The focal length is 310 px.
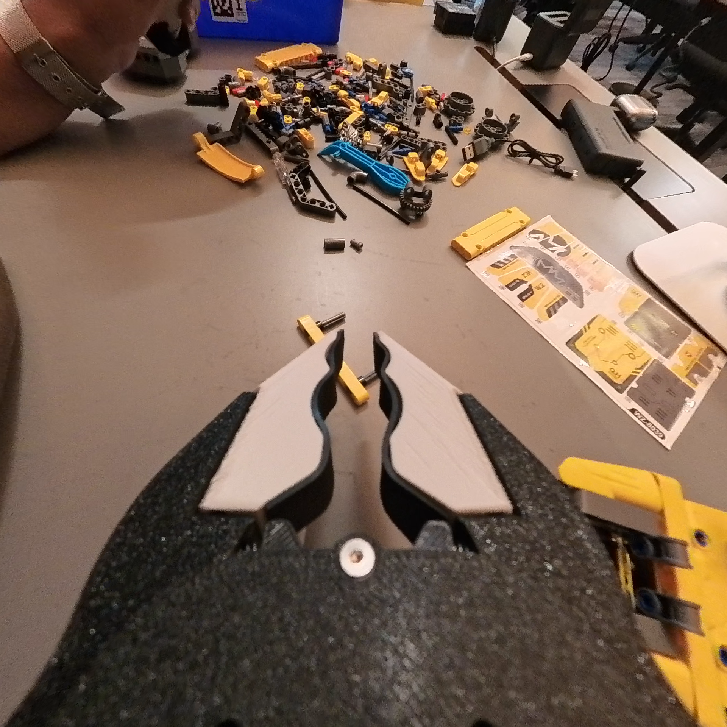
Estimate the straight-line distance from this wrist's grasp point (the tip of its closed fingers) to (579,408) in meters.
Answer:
0.166

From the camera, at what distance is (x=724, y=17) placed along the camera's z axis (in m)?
1.031

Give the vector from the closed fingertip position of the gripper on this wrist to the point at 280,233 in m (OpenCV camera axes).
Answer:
(-0.066, -0.090, 0.091)

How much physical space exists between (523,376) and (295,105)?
0.358 m

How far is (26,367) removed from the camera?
0.170 meters

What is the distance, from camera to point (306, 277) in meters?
0.228

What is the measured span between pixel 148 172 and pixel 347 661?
1.111 feet

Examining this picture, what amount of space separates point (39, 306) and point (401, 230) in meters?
0.258

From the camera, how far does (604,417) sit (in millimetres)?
209

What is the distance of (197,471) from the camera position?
7.1cm

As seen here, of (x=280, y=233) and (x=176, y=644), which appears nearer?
(x=176, y=644)

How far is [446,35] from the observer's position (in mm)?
490

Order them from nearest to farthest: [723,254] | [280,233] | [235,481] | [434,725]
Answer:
[434,725], [235,481], [280,233], [723,254]

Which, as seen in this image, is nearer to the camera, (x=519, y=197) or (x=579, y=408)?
(x=579, y=408)

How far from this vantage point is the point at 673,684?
8.8cm

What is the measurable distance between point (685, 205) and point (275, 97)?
0.478m

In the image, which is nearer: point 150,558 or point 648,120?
point 150,558

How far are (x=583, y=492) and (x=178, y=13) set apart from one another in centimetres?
42.4

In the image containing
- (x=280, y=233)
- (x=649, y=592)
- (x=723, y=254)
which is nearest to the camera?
(x=649, y=592)

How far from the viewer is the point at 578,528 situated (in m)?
0.060

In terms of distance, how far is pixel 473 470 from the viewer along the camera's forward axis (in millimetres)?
72

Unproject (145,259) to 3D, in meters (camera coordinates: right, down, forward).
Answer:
(-0.153, -0.073, 0.214)

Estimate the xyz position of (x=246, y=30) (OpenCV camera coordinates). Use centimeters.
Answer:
(-14.4, -40.8, 37.4)

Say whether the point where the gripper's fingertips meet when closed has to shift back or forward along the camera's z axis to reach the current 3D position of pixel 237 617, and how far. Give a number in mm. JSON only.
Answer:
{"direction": "back", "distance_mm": 108}

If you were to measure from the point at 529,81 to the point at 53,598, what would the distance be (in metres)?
0.715

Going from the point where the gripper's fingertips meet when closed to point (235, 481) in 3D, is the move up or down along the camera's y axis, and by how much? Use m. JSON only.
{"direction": "down", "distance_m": 0.041}

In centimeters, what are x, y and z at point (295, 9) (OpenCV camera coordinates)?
(-8.2, -42.9, 37.0)
